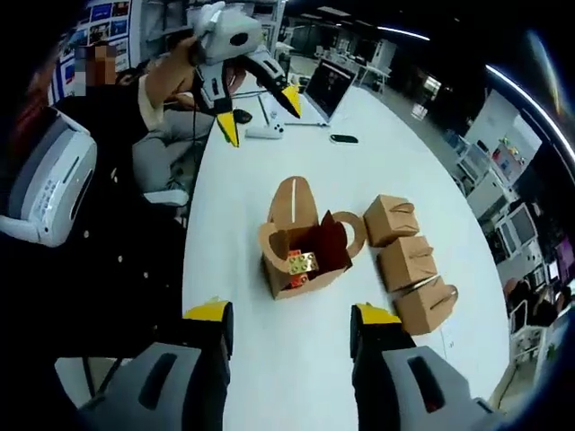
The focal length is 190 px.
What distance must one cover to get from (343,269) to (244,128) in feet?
1.883

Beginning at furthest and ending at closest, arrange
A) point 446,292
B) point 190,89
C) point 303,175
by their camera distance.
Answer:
point 190,89
point 303,175
point 446,292

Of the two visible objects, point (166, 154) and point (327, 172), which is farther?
point (166, 154)

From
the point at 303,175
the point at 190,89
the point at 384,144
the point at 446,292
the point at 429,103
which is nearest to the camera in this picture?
the point at 446,292

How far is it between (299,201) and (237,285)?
188mm

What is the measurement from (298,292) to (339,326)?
4.38 inches

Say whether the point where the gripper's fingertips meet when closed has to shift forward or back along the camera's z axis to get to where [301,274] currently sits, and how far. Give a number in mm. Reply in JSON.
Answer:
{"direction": "forward", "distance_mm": 175}

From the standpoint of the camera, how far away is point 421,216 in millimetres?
521

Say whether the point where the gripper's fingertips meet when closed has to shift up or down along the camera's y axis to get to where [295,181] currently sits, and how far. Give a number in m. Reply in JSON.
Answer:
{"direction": "up", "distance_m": 0.108}

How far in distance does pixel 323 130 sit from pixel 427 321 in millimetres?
709

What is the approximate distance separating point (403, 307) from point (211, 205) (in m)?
0.479

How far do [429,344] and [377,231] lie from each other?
1.089 feet

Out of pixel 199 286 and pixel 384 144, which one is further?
pixel 384 144

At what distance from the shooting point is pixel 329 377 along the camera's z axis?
244 millimetres

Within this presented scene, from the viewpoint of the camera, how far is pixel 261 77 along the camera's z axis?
0.211m

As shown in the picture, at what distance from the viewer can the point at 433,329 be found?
23.4 cm

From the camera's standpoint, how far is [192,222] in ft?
1.222

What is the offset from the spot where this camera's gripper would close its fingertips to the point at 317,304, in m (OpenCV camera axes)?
(0.037, 0.109, 0.198)

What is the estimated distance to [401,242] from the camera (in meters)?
0.336

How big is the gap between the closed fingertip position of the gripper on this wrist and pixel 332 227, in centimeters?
16.3

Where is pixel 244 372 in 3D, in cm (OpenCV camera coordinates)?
(-7.9, 26.1, 23.1)

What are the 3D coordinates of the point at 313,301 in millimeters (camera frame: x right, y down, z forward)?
(40, 158, 329)

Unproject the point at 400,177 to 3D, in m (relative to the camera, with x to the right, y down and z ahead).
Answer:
(0.406, -0.148, 0.618)

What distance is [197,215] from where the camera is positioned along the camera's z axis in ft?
1.262

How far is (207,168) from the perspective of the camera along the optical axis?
469 millimetres

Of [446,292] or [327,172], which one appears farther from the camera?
[327,172]

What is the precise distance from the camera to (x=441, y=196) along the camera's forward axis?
2.075 ft
